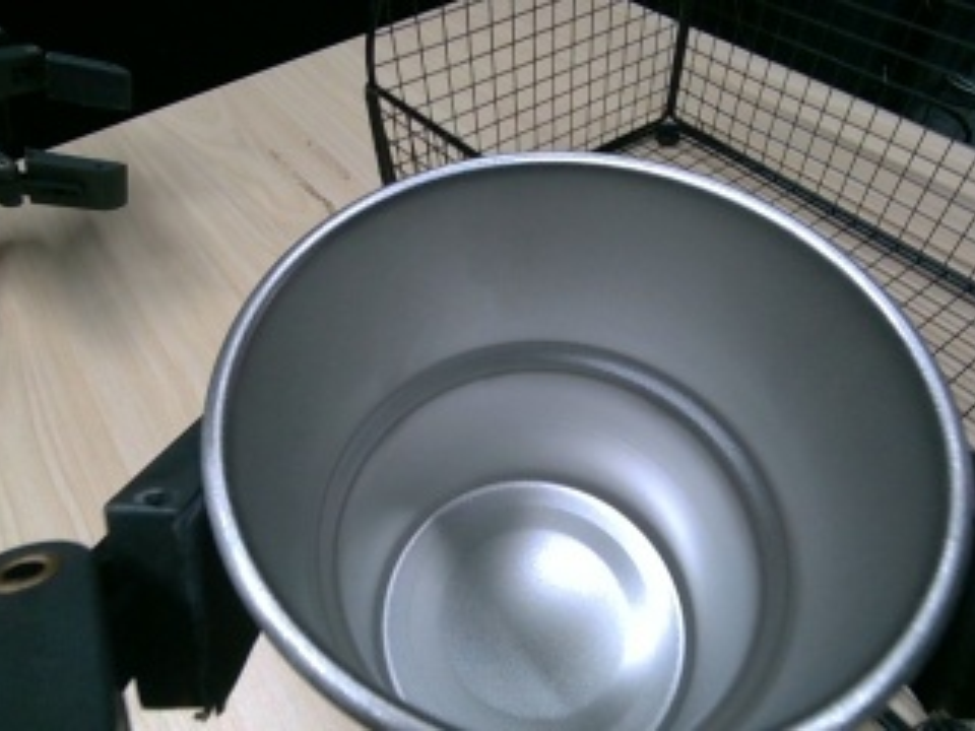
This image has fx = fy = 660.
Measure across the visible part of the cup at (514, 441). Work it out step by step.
Actual size ≈ 7.1 cm
Edges: (202, 441), (964, 441)
Size in pixels = 964 - 202 = 762 px
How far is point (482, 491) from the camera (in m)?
0.117
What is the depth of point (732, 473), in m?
0.096
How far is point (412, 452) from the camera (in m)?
0.105
